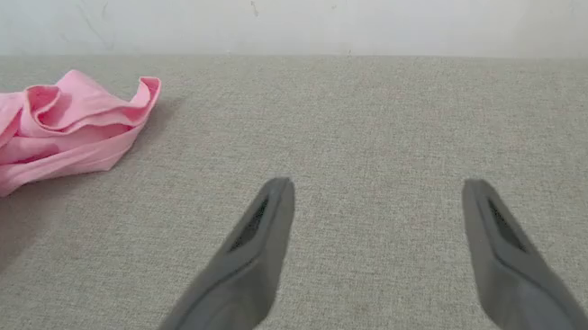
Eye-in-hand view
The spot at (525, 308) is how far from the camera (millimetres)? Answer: about 69 millimeters
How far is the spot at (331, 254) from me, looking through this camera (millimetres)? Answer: about 253 millimeters
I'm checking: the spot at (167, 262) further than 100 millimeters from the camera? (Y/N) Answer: Y
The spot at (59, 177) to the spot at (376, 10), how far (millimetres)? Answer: about 386 millimeters
